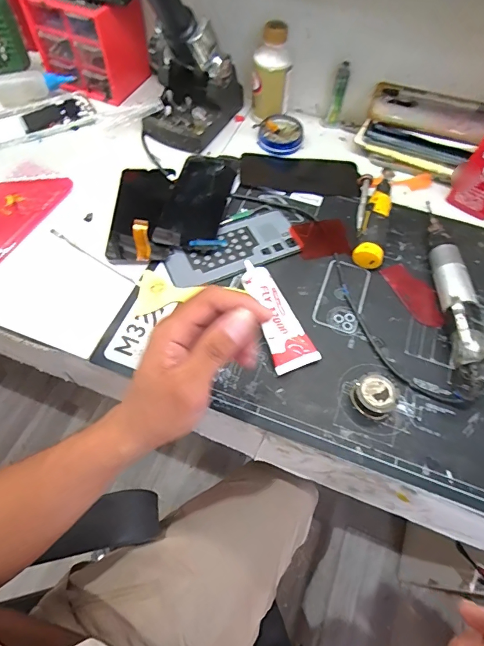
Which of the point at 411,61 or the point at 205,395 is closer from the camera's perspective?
the point at 205,395

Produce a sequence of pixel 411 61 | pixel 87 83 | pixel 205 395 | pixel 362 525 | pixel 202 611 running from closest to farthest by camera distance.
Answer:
pixel 205 395 → pixel 202 611 → pixel 411 61 → pixel 87 83 → pixel 362 525

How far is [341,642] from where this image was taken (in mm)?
909

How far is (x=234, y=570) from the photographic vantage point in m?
0.479

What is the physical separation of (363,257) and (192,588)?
42.4 cm

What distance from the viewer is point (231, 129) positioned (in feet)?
1.925

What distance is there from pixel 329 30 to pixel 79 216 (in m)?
0.397

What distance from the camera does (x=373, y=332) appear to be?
16.43 inches

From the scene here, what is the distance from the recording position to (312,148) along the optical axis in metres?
0.569

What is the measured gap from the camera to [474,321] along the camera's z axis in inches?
15.14

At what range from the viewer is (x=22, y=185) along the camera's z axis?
1.610 ft

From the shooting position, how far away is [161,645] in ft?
1.405

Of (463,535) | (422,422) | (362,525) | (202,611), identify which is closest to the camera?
(422,422)

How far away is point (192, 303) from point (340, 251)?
9.87 inches

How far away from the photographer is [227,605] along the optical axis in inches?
18.31

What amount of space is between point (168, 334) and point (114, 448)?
0.332ft

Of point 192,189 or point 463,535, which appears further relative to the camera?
point 192,189

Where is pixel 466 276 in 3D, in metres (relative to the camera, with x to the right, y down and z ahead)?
(0.236, -0.049, 0.418)

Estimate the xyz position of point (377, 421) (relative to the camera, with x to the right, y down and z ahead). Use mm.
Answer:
(126, 92, 370)

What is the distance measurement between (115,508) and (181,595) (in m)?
0.123

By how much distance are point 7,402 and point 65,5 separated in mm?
992

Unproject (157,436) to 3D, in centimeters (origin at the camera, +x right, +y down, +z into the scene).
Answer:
(-6.3, 8.4, 29.4)

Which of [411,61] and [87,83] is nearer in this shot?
[411,61]
